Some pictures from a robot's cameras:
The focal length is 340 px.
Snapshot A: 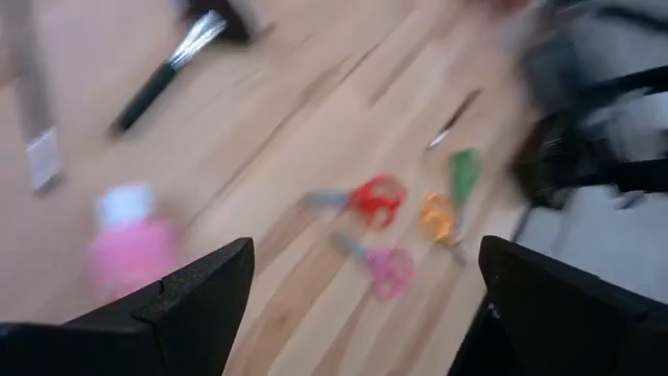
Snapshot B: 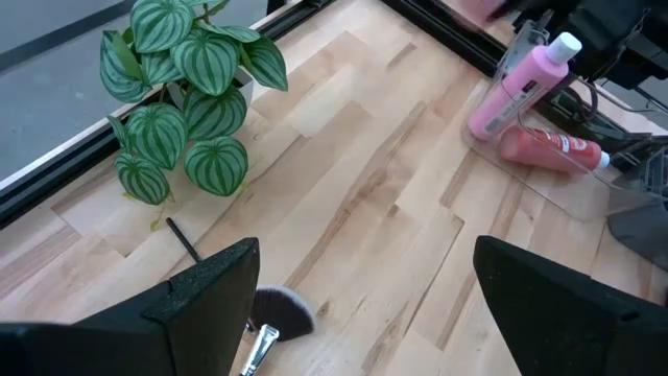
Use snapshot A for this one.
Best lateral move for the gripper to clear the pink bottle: right.
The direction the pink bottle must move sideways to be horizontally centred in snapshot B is left.
